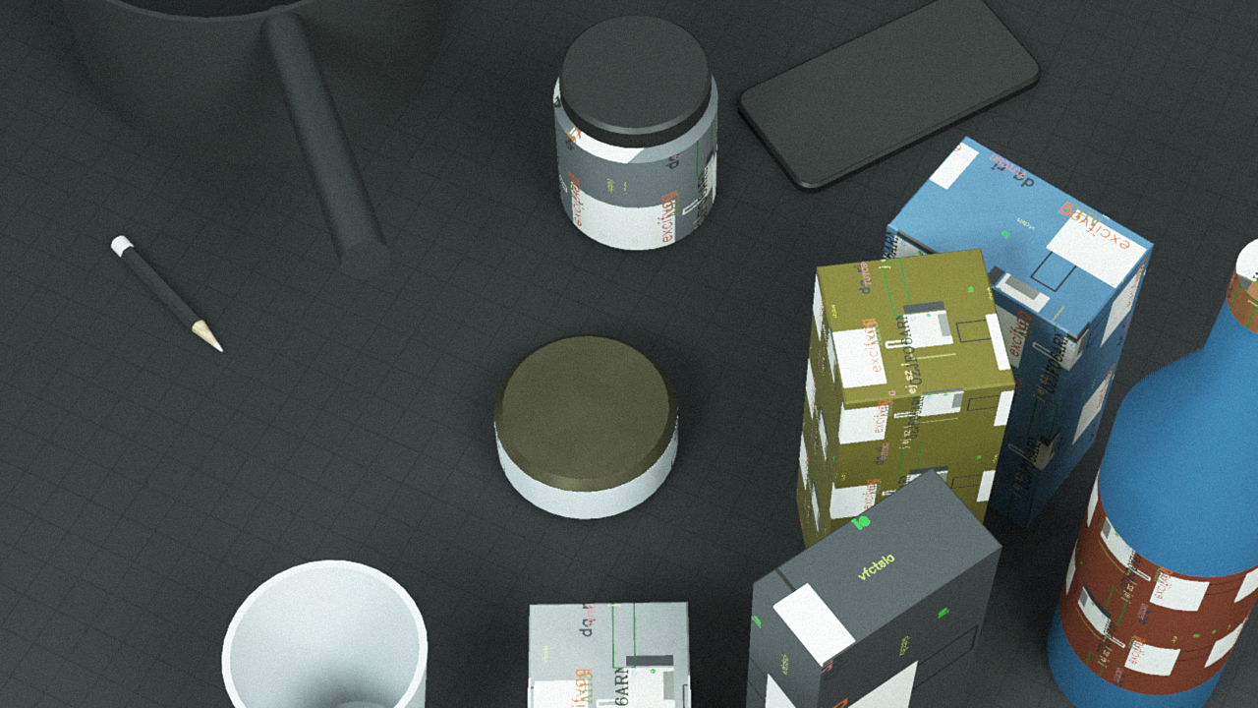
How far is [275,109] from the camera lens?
3.774 feet

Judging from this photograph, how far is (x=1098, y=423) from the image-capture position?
1.072 metres

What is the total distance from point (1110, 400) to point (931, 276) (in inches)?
8.94

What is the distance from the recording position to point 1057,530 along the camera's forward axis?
1.065 metres

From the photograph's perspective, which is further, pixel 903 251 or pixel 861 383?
pixel 903 251

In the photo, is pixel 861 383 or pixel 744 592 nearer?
pixel 861 383

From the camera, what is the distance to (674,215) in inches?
44.49

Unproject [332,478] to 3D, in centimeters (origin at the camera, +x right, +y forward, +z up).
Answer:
(-14.0, 108.7, -5.9)

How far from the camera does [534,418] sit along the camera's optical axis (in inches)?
41.80

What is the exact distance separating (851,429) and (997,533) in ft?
0.637

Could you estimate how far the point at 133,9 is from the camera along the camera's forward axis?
1.093 metres

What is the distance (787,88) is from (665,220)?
117mm

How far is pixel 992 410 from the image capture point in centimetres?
89.9

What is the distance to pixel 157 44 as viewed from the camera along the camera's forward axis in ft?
3.642

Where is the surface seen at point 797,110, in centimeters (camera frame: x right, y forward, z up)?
(8.7, 118.9, 12.5)

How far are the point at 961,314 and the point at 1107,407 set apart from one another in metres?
0.225

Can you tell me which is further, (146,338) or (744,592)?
(146,338)
